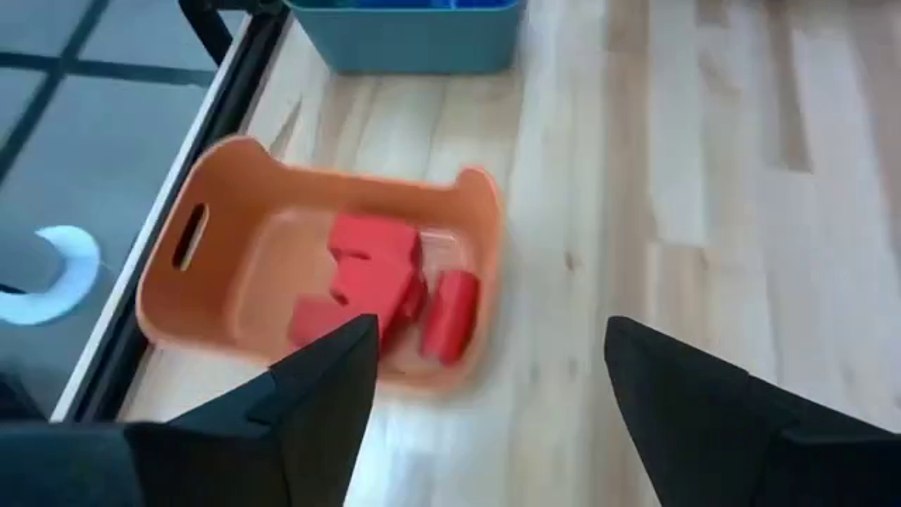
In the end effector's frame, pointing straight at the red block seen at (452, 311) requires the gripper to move down.
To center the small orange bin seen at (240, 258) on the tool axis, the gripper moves 0.173 m to the left and 0.063 m down.
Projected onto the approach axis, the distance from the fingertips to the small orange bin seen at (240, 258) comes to 0.226 m.
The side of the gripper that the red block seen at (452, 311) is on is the left.
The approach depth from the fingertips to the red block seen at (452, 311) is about 0.172 m.
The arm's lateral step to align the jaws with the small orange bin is 0.173 m to the left.
